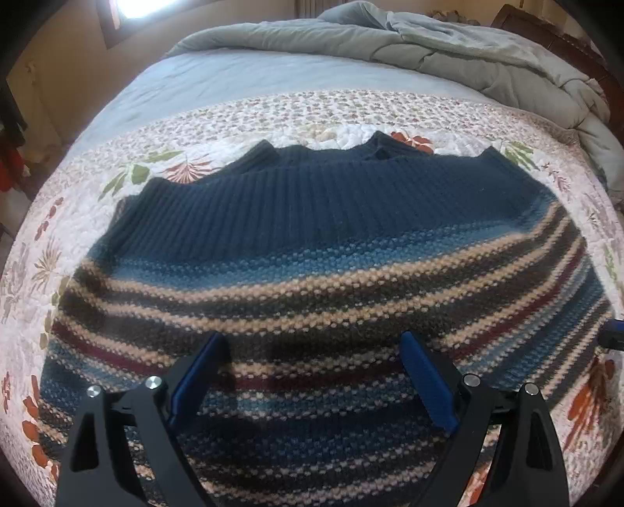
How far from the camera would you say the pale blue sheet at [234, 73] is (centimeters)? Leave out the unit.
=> 48.6
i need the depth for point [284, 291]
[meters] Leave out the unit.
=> 0.120
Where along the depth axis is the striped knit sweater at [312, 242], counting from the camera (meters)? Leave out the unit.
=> 0.134
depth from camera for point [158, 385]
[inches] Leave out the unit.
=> 2.5
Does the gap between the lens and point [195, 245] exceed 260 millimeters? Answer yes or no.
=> No.
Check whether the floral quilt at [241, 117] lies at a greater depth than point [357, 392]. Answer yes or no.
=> Yes.
